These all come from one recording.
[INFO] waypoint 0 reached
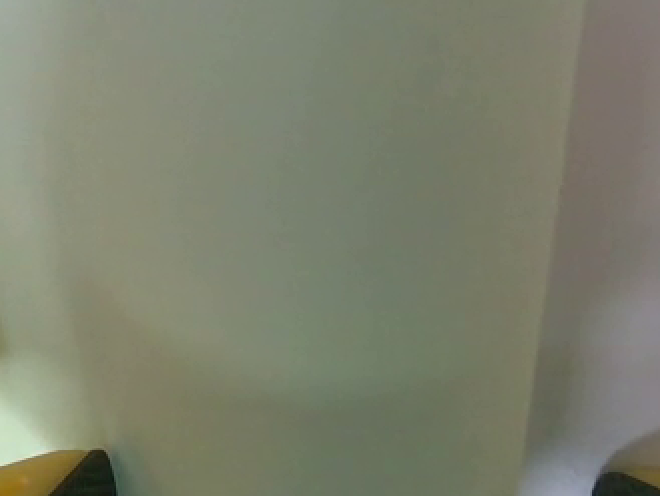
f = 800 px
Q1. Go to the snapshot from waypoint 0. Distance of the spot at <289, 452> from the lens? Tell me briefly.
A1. Roughly 3.3 in from the viewpoint.

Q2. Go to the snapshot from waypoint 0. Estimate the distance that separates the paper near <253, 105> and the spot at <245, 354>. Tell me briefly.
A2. That's roughly 1.0 in.

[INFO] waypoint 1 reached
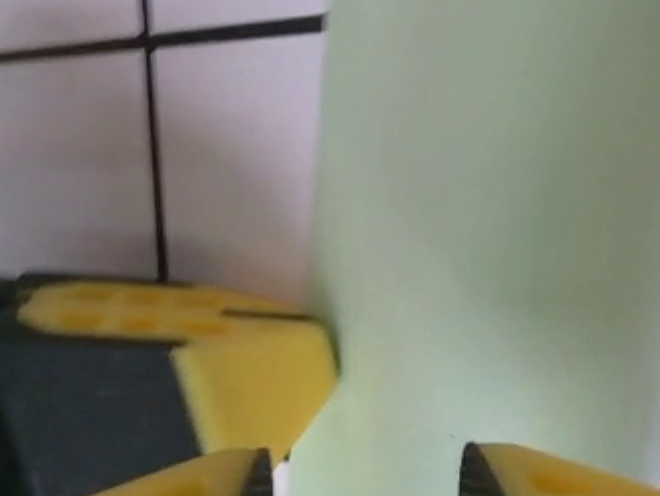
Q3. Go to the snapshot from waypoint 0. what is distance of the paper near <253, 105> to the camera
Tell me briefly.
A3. Approximately 2.8 in.

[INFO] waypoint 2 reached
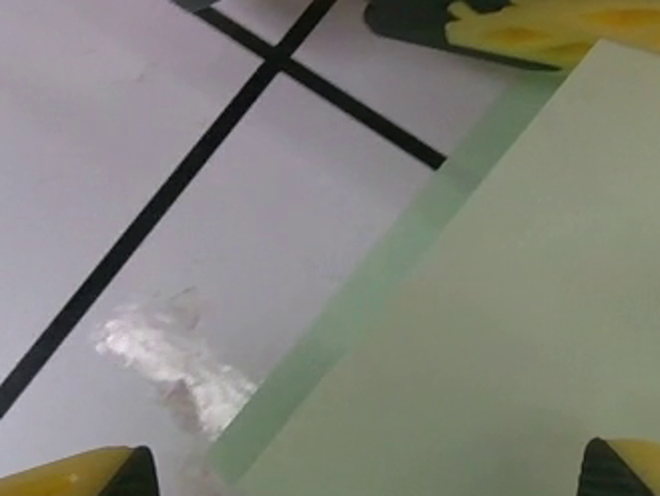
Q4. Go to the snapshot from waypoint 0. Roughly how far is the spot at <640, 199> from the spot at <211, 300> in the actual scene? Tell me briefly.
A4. Around 1.7 in.

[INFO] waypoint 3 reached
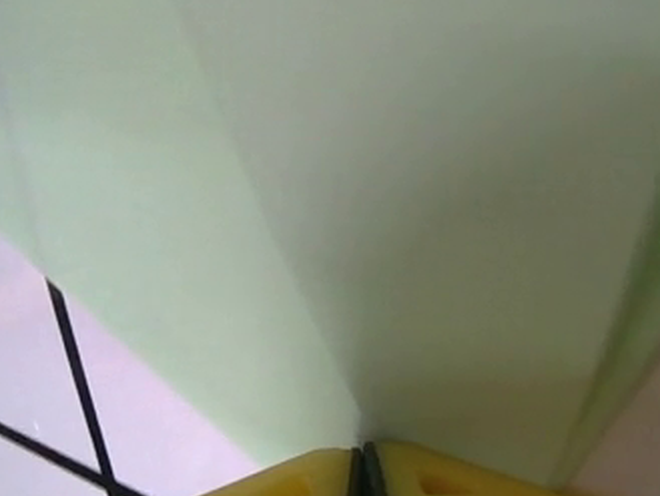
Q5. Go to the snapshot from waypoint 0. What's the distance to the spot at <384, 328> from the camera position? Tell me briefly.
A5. Its depth is about 3.0 in.

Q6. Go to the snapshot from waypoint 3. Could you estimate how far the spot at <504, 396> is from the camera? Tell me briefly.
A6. I'd say 3.1 in.

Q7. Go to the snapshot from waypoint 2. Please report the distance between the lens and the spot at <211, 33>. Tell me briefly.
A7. Close to 6.3 in.

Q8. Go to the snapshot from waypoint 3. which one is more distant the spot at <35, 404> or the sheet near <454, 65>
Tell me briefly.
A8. I'd go with the spot at <35, 404>.

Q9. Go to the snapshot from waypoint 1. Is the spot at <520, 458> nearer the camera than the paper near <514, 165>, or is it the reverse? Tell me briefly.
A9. The spot at <520, 458> is closer.

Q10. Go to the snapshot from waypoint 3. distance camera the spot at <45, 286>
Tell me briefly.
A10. Depth: 5.1 in.

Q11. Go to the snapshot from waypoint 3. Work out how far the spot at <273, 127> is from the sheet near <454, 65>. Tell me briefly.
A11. approx 0.9 in

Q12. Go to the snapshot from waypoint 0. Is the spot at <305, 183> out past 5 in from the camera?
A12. no

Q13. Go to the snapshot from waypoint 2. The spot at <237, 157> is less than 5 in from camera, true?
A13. no

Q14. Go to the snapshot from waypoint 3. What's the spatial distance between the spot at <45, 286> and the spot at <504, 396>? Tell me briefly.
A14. I'd say 3.2 in.

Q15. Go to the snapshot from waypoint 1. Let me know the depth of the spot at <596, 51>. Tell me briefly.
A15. It's roughly 5.3 in from the lens.

